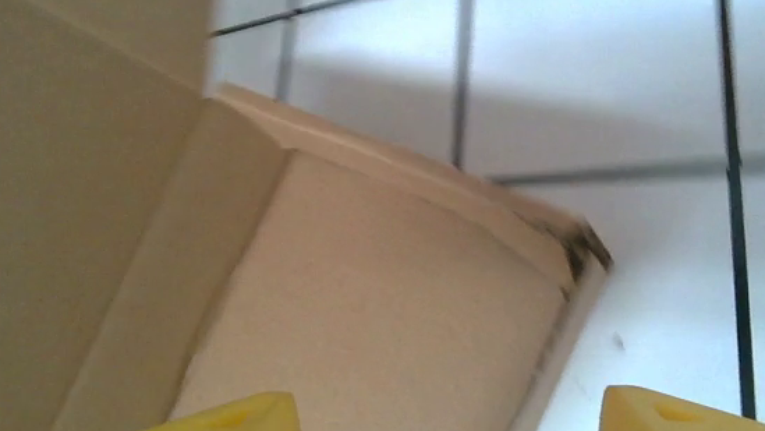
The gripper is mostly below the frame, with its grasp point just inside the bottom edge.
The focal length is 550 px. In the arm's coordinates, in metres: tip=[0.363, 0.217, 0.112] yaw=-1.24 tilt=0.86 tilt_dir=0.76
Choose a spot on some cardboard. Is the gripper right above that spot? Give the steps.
Cardboard: pixel (233, 236)
Going straight down, the gripper lands at: (583, 400)
Offset right in the picture: about -0.151 m
Offset up in the picture: about 0.073 m
Picture right, in the arm's axes = (cos(yaw), sin(yaw)) = (cos(-1.24), sin(-1.24)) = (0.325, -0.946)
Picture up, in the arm's axes = (-sin(yaw), cos(yaw)) = (0.946, 0.325)
Move = offset right * picture right + offset up * picture up = -0.151 * (0.325, -0.946) + 0.073 * (0.946, 0.325) = (0.020, 0.167) m
Target = tip + move = (0.363, 0.217) + (0.020, 0.167) = (0.383, 0.384) m
Distance to move = sqrt(0.020^2 + 0.167^2) = 0.168 m
Lined up (within 0.02 m)? 0.168 >= 0.02, so no
